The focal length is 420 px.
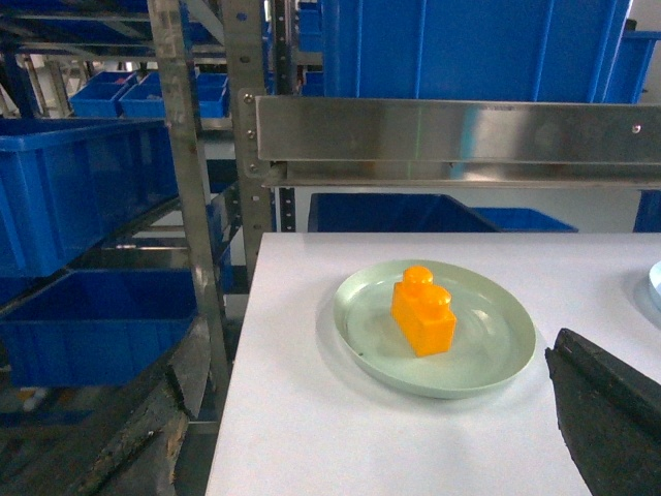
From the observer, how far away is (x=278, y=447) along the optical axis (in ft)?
0.941

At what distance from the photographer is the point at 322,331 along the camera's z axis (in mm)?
388

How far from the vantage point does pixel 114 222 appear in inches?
27.76

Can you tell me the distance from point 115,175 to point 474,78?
1.911 ft

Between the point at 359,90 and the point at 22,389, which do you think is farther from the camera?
the point at 22,389

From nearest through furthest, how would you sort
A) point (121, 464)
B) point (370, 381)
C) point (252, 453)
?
point (121, 464) < point (252, 453) < point (370, 381)

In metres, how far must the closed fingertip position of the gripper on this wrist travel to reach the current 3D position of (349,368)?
0.260

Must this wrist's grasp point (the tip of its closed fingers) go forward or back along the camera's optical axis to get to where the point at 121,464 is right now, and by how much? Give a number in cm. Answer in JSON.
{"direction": "back", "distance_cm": 3.0}

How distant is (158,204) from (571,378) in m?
0.931

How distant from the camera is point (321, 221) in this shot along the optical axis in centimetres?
103.3

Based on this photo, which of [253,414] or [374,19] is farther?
[374,19]

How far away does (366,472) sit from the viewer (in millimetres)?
273

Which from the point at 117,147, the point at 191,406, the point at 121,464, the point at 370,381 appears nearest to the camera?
the point at 121,464

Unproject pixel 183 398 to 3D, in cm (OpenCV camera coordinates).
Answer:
(-3.3, 3.0, 8.9)

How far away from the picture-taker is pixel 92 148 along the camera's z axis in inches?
24.22

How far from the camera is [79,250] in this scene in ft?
1.947

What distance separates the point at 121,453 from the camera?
0.228ft

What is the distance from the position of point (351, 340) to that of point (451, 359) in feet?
0.289

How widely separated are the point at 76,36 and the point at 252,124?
2.098 feet

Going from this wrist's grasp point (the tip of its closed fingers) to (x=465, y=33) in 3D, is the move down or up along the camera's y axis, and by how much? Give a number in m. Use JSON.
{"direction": "up", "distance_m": 0.259}

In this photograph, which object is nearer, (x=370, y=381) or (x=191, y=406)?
(x=191, y=406)

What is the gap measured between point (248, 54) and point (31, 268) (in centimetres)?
38.4

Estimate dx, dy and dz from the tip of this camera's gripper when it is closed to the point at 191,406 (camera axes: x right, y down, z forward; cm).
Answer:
(-4.2, 1.1, -0.5)

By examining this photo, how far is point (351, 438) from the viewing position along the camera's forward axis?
294 mm

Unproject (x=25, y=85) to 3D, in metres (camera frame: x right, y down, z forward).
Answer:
(-0.843, -0.466, 1.115)

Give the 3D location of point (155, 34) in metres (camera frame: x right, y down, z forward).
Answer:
(-0.226, -0.276, 0.510)

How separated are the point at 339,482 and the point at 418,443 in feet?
0.205
